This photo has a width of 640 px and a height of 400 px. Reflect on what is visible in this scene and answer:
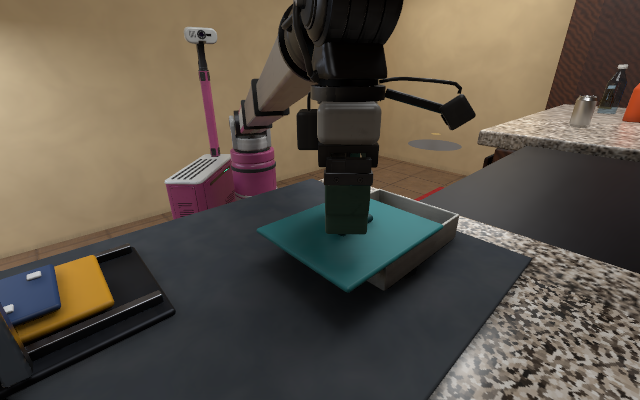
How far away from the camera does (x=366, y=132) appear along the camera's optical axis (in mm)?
251

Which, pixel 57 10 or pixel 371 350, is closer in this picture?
pixel 371 350

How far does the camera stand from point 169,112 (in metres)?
2.45

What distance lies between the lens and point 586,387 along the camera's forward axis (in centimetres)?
21.8

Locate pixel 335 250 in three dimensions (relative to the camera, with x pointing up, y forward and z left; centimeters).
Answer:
(-5.0, 29.7, -1.5)

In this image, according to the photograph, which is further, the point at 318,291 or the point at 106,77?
the point at 106,77

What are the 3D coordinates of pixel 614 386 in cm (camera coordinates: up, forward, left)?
(-13.6, 21.8, -21.4)

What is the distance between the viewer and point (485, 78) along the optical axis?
10.419 feet

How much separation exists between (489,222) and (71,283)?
0.59 metres

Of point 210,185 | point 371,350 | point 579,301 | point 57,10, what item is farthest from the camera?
point 57,10

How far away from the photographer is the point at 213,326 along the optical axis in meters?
0.26

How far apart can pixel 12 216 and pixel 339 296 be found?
8.753 ft

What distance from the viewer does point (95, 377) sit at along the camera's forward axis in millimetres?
219

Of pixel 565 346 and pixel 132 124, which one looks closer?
pixel 565 346

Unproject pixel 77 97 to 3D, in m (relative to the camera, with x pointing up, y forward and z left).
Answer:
(0.698, 2.040, 1.650)

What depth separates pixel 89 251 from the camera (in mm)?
373

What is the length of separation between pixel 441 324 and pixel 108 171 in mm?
2672

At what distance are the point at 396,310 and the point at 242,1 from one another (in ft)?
9.95

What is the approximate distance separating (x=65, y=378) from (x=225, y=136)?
281.3cm

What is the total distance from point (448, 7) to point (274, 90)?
144.57 inches

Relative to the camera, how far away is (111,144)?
224.8 cm

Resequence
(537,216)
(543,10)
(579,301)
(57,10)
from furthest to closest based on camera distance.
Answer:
(543,10), (57,10), (537,216), (579,301)

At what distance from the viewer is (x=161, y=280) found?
0.32 m
